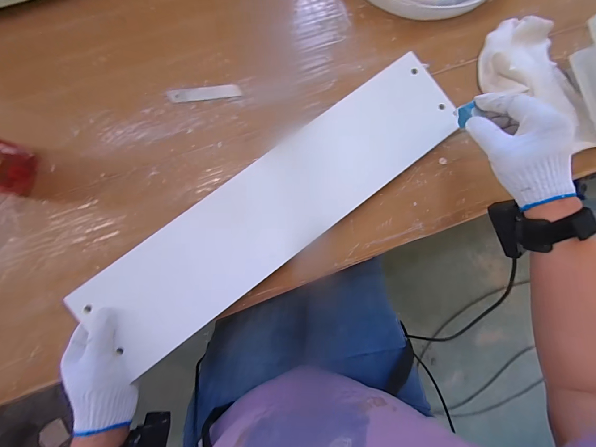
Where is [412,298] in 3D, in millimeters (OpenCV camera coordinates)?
(478, 314, 1197)

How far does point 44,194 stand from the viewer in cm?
38.0

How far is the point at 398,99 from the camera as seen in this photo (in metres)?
0.407

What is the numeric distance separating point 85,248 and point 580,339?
1.914 ft

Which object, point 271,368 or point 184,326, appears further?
point 271,368

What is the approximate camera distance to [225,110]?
1.313ft

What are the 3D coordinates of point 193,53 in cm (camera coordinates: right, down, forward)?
(-14.8, -24.0, 40.7)

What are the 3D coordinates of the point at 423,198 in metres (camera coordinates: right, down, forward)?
(0.181, -0.036, 0.415)

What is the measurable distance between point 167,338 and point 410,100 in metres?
0.456

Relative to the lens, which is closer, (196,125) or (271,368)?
(196,125)

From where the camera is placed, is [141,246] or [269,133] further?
[269,133]

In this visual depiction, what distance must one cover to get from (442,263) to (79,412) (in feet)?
4.438

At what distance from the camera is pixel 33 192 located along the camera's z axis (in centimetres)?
37.4

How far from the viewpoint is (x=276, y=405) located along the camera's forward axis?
0.333 m

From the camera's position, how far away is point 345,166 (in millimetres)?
389

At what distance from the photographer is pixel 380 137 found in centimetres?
39.9

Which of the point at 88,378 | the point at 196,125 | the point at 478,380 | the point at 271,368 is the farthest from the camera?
the point at 478,380

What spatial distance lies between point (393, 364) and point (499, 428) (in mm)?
1262

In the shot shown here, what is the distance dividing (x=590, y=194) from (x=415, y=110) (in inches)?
52.34

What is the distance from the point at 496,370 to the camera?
1265 millimetres

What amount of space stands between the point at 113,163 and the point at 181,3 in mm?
247

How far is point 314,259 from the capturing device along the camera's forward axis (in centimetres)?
39.9

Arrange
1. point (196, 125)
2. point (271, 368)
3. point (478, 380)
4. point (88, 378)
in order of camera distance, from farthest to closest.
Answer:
point (478, 380) → point (271, 368) → point (196, 125) → point (88, 378)
